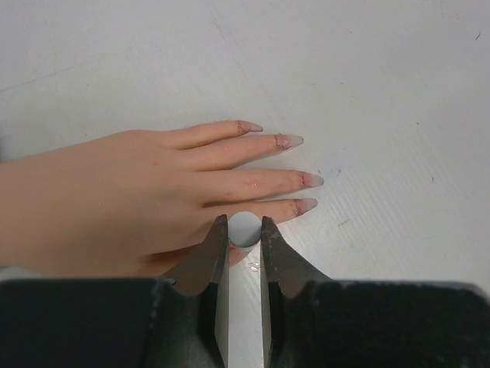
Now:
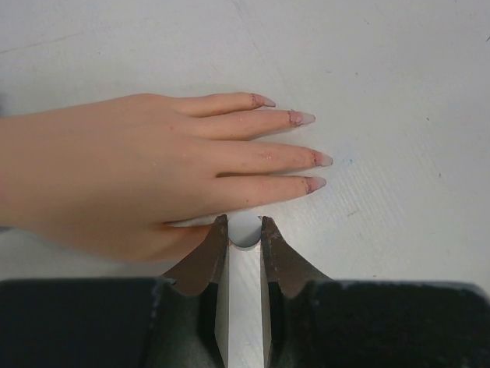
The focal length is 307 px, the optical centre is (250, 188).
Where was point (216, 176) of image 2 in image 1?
[201, 207]
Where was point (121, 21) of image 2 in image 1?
[110, 54]
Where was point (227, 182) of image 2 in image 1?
[212, 211]
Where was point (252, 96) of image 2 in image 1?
[238, 123]
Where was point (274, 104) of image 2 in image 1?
[261, 129]
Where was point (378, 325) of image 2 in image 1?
on the gripper
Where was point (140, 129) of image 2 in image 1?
[126, 166]
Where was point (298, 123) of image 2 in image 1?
[286, 146]
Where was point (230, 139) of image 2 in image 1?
[216, 168]
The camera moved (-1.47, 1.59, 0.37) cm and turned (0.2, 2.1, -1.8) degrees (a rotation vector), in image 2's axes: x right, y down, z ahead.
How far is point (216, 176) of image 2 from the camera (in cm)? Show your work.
Match in image 1: (201, 207)
Lens distortion: small
With the camera's turn undone = (201, 207) rotated by (-0.2, -2.1, 1.8) degrees = (189, 206)
Shift in y = 206 - 176 = 30 px
Pixels from centre = 206 - 188 = 18 px
Depth = (focal length * move down - pixels from centre * move ahead) / shift = (307 * 1.59 - 18 * 0.37) / 30 = (488.13 - 6.66) / 30 = 481.47 / 30 = 16.0 cm
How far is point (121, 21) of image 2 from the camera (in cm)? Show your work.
Match in image 1: (110, 54)
Lens distortion: small
With the camera's turn undone = (110, 54) rotated by (-0.2, -2.1, 1.8) degrees = (101, 48)
Shift in y = 48 - 21 = 27 px
Pixels from centre = 48 - 188 = -140 px
Depth = (focal length * move down - pixels from centre * move ahead) / shift = (307 * 1.59 - (-140) * 0.37) / 27 = (488.13 - (-51.8)) / 27 = 539.93 / 27 = 20.0 cm
